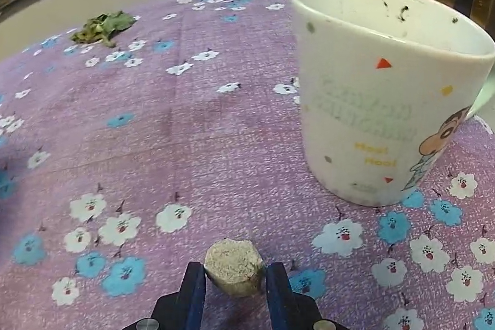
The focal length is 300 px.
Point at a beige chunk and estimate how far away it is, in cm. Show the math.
Position in the image: (233, 263)
Opposite edges: (230, 295), (236, 241)
Apparent size = sqrt((236 - 230)**2 + (295 - 241)**2) = 54 px
Actual size ~ 2.4 cm
Distance = focal length * actual size / apparent size = 300 * 2.4 / 54 = 13.3 cm
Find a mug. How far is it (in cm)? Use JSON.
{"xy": [393, 67], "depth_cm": 8.3}
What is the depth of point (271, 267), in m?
0.11
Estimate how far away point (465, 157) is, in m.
0.15
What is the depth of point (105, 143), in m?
0.22
